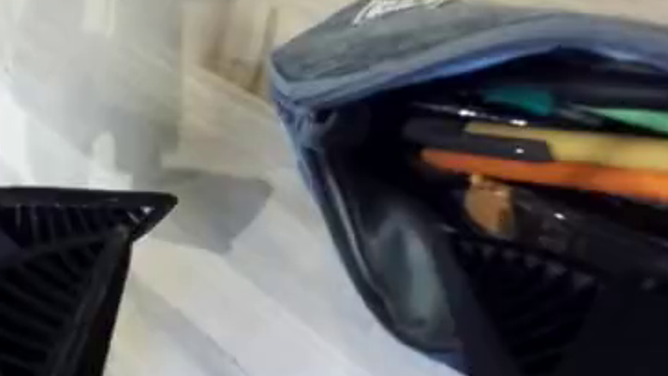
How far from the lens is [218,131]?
365 millimetres

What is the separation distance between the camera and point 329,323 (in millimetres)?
336

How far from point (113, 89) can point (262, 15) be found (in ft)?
0.399

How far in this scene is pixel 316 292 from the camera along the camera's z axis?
339mm

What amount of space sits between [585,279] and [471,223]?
100mm

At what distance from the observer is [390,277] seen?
21.5 centimetres

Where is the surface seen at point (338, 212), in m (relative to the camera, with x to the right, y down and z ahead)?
(0.001, 0.008, 0.222)

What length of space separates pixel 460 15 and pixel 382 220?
0.069m

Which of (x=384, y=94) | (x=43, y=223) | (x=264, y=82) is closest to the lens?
(x=384, y=94)

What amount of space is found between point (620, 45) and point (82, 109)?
35.1cm

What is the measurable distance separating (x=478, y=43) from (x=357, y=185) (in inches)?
2.75

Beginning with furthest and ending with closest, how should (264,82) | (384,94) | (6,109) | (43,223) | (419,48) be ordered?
(6,109), (264,82), (43,223), (384,94), (419,48)

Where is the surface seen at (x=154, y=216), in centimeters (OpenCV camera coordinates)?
(-7.9, 1.3, 29.0)

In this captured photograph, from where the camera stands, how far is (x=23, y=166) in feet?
1.530

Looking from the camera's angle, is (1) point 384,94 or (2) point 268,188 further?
(2) point 268,188

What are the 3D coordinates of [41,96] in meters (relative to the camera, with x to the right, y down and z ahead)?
(-0.201, -0.063, 0.448)

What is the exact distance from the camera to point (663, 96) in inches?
8.15

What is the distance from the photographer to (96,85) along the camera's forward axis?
416 millimetres

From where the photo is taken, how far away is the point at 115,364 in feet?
1.405

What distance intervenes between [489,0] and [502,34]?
0.113 metres

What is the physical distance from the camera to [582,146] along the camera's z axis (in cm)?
21.9

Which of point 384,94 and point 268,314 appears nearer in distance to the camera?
point 384,94
